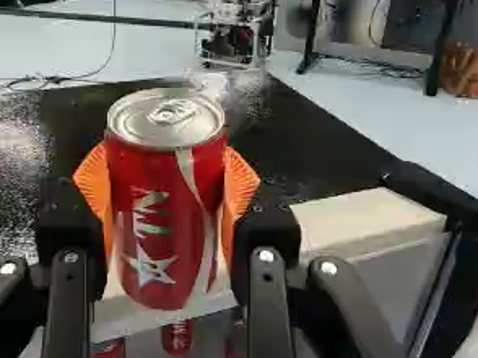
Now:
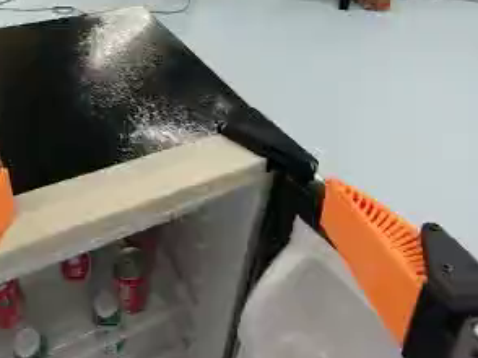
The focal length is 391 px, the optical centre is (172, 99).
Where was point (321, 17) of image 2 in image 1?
[406, 101]
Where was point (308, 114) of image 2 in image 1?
hidden
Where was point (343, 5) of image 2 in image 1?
[430, 91]
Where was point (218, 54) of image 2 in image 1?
hidden
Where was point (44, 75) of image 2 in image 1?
hidden
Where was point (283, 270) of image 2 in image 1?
out of view
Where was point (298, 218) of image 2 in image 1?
out of view
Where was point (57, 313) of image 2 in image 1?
out of view
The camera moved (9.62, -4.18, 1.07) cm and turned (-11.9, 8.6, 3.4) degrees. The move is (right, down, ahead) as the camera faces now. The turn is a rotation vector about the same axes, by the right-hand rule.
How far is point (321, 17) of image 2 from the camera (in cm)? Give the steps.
Same point in image 1: (406, 101)
Lens distortion: small
Corrected for the turn = (406, 101) rotated by (11.9, -8.6, -3.4) degrees = (334, 10)
Shift in x = 334 - 321 = 13 px
Pixels from centre = 334 - 172 = 162 px
Depth = (focal length * move right - pixels from centre * move ahead) / shift = (391 * 9.62 - 162 * 1.07) / 13 = (3761.42 - 173.34) / 13 = 3588.08 / 13 = 276.0 cm
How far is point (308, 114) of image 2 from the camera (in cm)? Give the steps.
Same point in image 1: hidden, so can't triangulate
Depth by eye ≈ 180.1 cm
